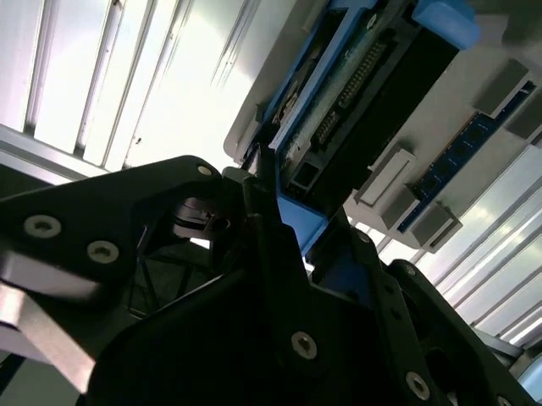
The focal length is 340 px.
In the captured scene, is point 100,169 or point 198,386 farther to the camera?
point 100,169

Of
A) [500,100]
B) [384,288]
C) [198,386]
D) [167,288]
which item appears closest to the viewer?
[198,386]

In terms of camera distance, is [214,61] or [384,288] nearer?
[384,288]

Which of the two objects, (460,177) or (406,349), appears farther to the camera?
(460,177)

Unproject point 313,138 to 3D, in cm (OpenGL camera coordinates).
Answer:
(1.5, 2.1, -11.2)

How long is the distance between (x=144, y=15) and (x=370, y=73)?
0.196 metres

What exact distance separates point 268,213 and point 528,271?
357 millimetres

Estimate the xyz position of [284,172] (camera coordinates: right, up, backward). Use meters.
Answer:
(0.005, 0.011, -0.125)

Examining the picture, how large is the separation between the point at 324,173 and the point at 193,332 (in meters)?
0.067

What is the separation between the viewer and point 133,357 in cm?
5.6

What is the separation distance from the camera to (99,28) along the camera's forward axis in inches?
9.12

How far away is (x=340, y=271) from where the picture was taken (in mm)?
115

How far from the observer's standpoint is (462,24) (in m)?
0.083

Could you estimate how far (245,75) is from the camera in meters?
0.247

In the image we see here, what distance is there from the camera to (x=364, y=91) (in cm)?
9.9

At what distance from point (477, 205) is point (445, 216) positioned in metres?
0.046

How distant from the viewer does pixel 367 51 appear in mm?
97

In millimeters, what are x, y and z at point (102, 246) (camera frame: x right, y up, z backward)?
(-33, -9, -66)

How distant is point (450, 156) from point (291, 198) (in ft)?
0.646

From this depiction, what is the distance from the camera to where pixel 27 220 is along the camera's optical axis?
6.3 centimetres

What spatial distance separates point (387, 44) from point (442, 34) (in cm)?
1.4

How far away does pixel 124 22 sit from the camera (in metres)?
0.230

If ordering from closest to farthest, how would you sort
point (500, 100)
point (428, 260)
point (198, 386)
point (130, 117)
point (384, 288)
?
point (198, 386), point (384, 288), point (500, 100), point (130, 117), point (428, 260)
